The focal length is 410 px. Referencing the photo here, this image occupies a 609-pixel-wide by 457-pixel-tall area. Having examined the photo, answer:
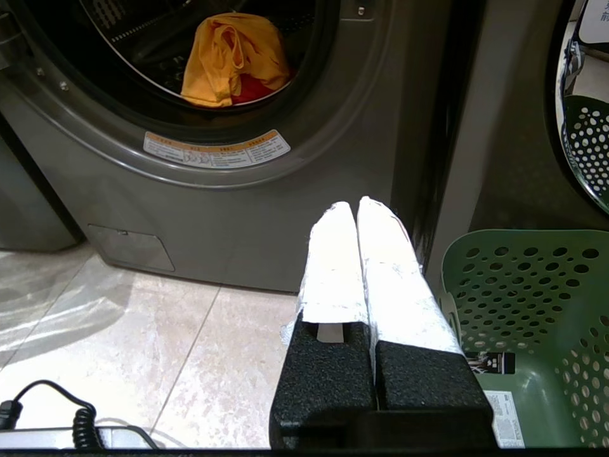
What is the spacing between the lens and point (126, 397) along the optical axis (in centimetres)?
74.2

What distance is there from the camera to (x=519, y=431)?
2.123 ft

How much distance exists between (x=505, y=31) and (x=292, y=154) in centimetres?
31.4

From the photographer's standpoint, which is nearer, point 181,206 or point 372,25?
point 372,25

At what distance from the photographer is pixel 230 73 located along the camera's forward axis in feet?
2.18

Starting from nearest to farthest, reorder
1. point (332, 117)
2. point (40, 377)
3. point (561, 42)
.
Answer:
point (561, 42) < point (332, 117) < point (40, 377)

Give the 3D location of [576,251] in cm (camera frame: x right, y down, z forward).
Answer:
(36.4, 3.1, 52.8)

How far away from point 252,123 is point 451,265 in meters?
0.35

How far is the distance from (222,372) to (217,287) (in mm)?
196

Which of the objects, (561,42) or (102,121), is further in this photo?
(102,121)

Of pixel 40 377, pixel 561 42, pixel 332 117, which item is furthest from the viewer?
pixel 40 377

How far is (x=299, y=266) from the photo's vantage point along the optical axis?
78.2 cm

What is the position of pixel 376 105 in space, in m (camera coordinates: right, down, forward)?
(0.088, -0.151, 0.497)

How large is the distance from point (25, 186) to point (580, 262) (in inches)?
39.02

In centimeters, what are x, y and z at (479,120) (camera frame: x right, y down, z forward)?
(20.7, -12.8, 47.4)

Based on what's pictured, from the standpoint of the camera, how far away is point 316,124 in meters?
0.57

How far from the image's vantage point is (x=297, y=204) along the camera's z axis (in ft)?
2.17

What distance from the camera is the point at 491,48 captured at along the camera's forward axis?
0.41 metres

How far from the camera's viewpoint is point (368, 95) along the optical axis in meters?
0.49

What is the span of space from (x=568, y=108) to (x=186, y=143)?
52.2 centimetres

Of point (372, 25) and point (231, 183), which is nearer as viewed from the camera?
point (372, 25)

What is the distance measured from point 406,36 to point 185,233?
1.709 feet

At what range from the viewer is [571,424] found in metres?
0.62
